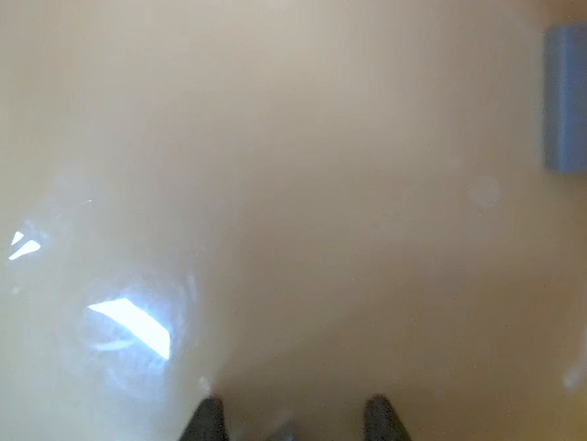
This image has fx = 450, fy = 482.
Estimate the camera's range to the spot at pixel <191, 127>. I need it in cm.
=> About 8.5 cm.
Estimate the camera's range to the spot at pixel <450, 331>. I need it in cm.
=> About 9.3 cm.
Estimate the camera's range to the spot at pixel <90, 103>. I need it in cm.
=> About 8.4 cm.
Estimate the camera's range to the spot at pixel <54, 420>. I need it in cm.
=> About 9.8 cm.
